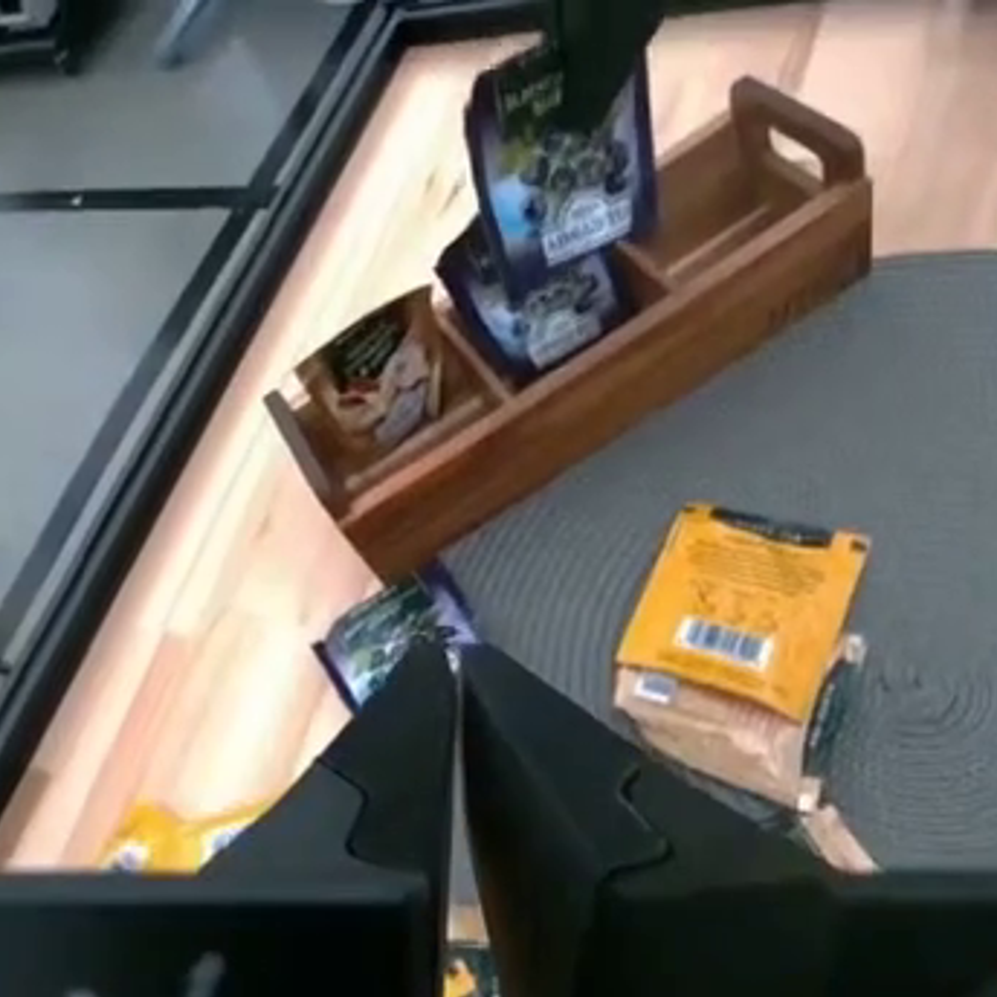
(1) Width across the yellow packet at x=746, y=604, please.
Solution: Best guess: 6.4 cm.
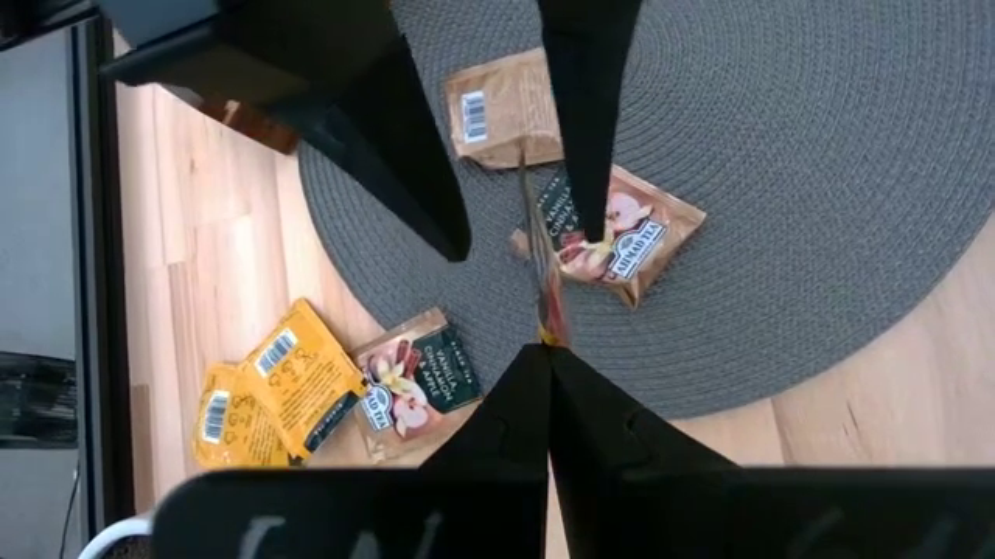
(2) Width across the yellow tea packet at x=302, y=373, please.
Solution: Best guess: 5.9 cm.
